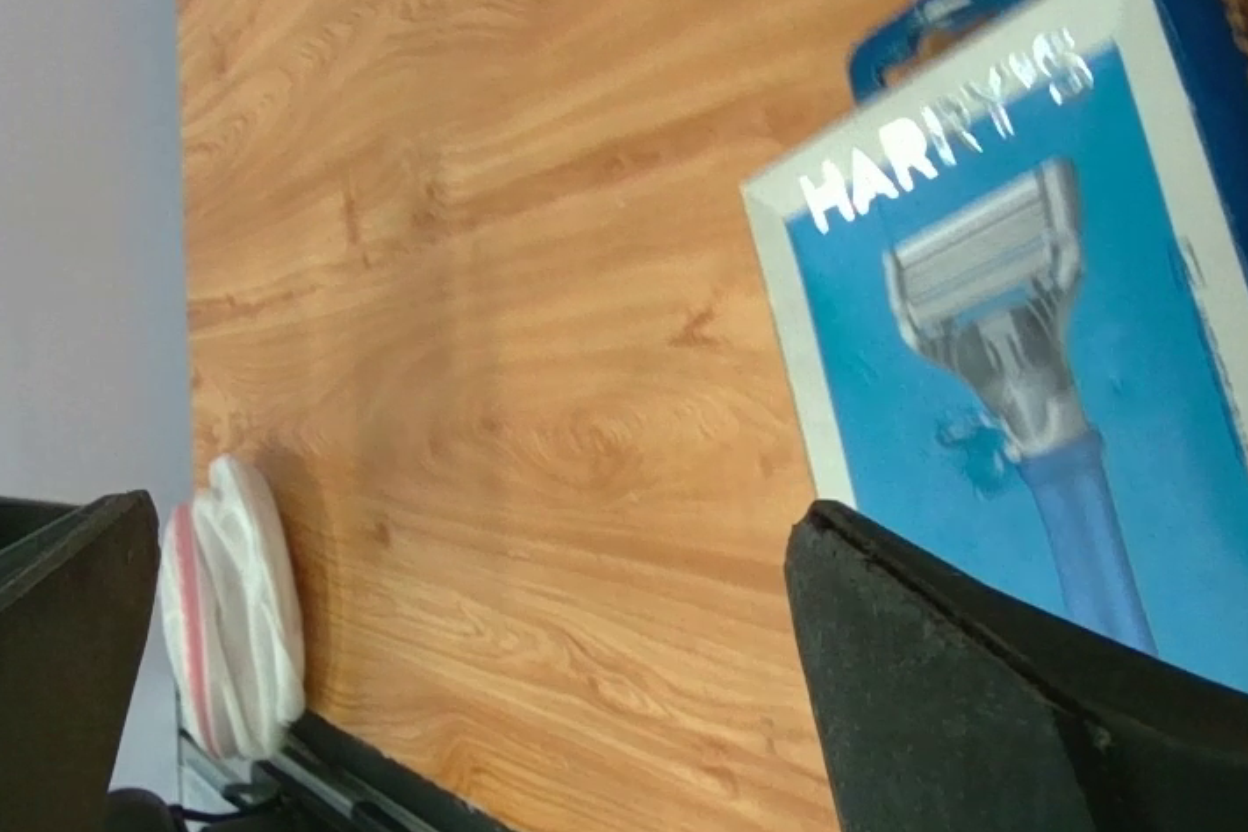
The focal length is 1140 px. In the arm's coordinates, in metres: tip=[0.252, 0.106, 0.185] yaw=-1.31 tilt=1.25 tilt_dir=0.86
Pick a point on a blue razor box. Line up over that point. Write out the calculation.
Blue razor box: at (1089, 411)
Spot straight below the gripper: (1100, 469)
Gap right in the picture ≈ -0.002 m
Gap up in the picture ≈ 0.011 m
Picture right, in the arm's axes = (cos(yaw), sin(yaw)) = (cos(-1.31), sin(-1.31)) = (0.258, -0.966)
Picture up, in the arm's axes = (-sin(yaw), cos(yaw)) = (0.966, 0.258)
Move = gap right × picture right + gap up × picture up = -0.002 × (0.258, -0.966) + 0.011 × (0.966, 0.258) = (0.010, 0.005) m
Target = tip + move = (0.252, 0.106) + (0.010, 0.005) = (0.262, 0.111) m
Length of the move = √(0.010² + 0.005²) = 0.011 m
Already lined up (within 0.02 m)? 0.011 < 0.02, so yes
